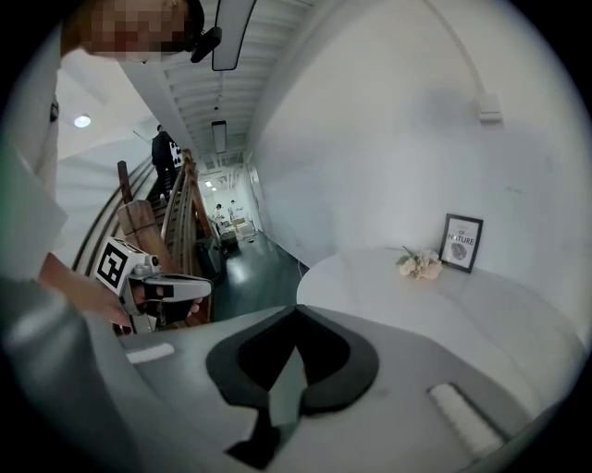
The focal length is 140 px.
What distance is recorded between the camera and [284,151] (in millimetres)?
1454

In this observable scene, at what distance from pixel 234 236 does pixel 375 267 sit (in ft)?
11.503

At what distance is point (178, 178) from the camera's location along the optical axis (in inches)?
55.88

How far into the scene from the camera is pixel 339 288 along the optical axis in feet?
1.573

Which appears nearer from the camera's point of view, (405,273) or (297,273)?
(405,273)

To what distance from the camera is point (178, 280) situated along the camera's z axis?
179 mm

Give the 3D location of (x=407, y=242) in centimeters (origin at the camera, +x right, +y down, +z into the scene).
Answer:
(57.2, 3.4, 59.7)

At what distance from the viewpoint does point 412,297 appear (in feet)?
1.114

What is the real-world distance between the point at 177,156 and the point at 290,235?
666.2cm

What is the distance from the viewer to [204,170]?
355.3 cm

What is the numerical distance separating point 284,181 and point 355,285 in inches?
61.65

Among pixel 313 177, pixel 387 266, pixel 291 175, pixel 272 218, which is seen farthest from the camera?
pixel 272 218

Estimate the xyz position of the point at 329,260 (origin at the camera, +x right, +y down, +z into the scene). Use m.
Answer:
(0.173, 0.125, 0.675)

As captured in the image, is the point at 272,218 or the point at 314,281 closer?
the point at 314,281

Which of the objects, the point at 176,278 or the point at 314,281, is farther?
the point at 314,281

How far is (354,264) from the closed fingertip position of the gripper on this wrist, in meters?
0.569

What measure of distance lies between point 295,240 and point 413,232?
1.546 meters

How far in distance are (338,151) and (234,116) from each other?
2.253 meters

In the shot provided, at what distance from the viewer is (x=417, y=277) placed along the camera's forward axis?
15.63 inches

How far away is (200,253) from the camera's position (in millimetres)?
1780

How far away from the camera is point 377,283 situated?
0.451 m

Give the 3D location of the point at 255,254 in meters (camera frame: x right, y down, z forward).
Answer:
(-0.820, 0.391, 2.854)

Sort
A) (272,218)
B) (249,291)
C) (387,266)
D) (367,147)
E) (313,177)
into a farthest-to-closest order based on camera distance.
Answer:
(272,218) → (249,291) → (313,177) → (367,147) → (387,266)

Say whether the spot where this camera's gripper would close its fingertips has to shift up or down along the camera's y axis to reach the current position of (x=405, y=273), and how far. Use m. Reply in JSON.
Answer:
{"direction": "down", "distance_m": 0.089}

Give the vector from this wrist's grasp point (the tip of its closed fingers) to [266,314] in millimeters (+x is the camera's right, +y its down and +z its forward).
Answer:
(-13, 4, -15)

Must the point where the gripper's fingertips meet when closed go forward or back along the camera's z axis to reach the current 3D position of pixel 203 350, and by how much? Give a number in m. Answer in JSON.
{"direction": "back", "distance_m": 0.064}

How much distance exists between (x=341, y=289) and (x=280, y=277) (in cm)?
154.2
